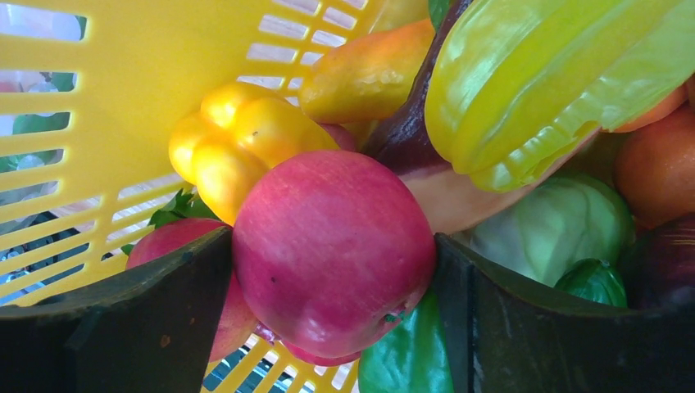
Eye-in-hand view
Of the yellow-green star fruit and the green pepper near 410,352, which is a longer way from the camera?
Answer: green pepper
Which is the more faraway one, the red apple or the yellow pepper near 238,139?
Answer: yellow pepper
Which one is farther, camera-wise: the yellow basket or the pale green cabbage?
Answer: pale green cabbage
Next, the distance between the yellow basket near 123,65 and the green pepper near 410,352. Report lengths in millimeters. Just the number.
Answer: 165
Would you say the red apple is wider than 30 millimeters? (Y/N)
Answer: Y
